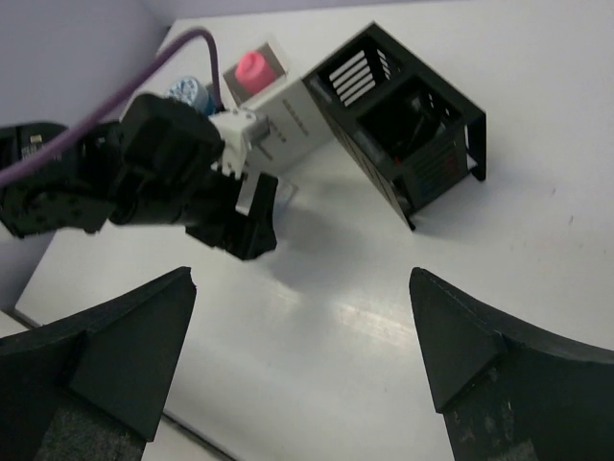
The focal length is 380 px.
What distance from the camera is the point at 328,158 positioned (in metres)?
0.545

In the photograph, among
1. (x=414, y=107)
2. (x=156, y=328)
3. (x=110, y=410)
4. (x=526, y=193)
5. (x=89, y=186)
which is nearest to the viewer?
(x=110, y=410)

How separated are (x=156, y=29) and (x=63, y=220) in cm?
79.4

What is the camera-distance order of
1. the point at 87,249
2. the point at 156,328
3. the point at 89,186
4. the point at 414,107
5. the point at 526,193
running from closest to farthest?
1. the point at 156,328
2. the point at 89,186
3. the point at 414,107
4. the point at 526,193
5. the point at 87,249

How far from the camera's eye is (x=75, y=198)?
27.4cm

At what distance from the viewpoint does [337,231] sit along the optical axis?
49.5 centimetres

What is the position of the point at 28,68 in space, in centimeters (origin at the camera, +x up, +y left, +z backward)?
(29.4, 53.2, -69.0)

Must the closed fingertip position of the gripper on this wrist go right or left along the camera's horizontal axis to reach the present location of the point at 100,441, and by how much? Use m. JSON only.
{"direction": "left", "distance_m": 0.044}

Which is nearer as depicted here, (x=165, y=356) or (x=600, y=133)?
(x=165, y=356)

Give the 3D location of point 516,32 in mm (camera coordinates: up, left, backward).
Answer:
(264, -271, -502)

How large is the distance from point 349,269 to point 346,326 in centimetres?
6.9

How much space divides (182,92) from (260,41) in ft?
0.417

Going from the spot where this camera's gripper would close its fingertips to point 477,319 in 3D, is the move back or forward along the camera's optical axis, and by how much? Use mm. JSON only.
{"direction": "back", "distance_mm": 58}

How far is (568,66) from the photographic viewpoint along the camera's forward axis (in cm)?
45.6

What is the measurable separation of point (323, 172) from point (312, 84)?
14.0 cm

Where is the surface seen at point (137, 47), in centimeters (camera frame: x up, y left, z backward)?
(41.7, 41.2, -86.3)

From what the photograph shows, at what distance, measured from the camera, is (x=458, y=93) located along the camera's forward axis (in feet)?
1.163

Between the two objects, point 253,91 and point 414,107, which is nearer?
point 414,107

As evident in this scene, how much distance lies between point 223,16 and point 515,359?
2.921 feet

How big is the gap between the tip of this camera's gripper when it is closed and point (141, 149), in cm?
20.4

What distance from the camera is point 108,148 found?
0.303 metres

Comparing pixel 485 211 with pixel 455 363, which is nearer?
pixel 455 363

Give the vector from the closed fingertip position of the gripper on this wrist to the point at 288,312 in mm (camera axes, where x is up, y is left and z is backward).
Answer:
(-89, 29, -330)

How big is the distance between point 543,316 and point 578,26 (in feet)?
1.219

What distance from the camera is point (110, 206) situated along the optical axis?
0.294 metres

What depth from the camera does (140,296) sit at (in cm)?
10.8

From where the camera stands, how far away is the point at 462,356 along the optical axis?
0.312 feet
